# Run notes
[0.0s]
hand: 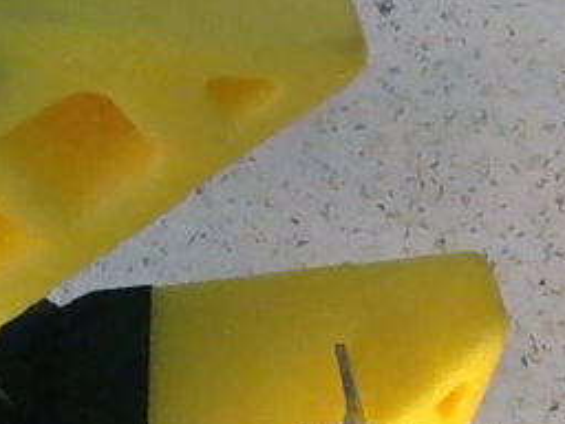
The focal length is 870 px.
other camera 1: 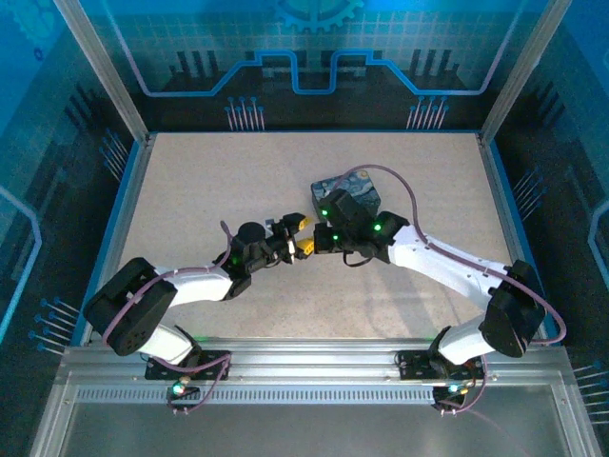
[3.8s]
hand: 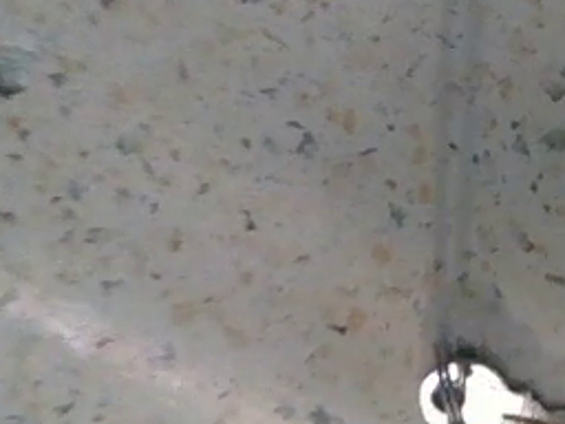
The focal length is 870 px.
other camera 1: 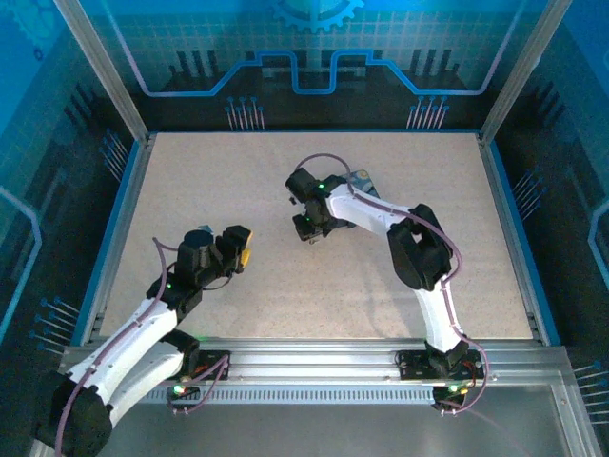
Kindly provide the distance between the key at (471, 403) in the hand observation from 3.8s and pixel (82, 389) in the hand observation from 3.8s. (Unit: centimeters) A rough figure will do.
6 cm
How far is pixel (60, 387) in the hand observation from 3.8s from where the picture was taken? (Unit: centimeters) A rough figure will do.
15 cm
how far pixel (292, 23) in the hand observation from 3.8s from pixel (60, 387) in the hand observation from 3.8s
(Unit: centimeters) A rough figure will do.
7 cm
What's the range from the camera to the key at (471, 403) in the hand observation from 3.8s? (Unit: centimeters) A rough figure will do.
13 cm
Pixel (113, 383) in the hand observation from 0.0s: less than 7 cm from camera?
No
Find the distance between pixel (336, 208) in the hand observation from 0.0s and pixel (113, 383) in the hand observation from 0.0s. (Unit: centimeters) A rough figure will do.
15 cm
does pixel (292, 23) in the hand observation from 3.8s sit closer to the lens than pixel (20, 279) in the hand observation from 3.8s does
Yes
